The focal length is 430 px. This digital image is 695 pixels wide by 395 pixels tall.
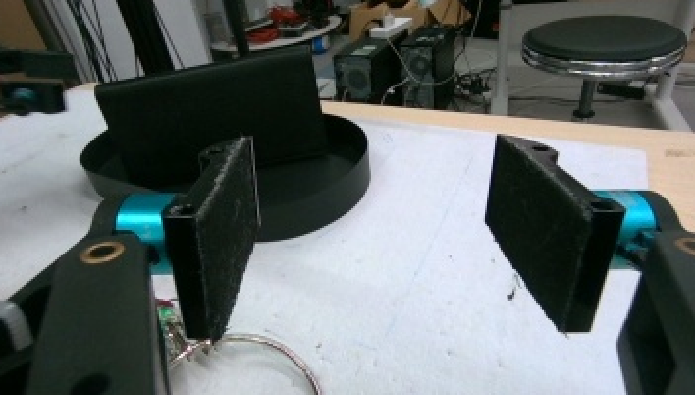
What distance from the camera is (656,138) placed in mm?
375

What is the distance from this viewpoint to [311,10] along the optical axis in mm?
3101

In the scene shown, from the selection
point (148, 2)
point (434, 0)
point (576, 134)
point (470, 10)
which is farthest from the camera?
point (470, 10)

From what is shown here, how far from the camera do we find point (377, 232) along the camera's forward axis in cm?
29.9

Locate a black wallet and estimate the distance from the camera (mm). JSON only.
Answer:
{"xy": [211, 114], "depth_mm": 366}

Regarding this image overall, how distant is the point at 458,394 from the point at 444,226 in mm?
121

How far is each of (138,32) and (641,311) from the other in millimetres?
1551

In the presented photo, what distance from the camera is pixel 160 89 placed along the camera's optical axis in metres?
0.35

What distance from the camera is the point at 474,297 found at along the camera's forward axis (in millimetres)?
242

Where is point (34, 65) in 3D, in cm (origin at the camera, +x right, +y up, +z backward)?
(-26.9, 11.3, -35.6)

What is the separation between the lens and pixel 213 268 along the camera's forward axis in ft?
0.27

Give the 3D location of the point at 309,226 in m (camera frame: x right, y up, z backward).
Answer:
(-0.027, -0.021, -0.305)

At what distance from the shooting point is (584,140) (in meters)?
0.38

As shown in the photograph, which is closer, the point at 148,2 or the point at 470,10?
the point at 148,2

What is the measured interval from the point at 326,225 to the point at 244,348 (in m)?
0.11

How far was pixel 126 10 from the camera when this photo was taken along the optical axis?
51.34 inches

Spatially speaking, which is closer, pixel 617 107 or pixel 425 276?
pixel 425 276

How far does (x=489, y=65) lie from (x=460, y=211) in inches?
87.74

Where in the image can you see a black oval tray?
(317,191)
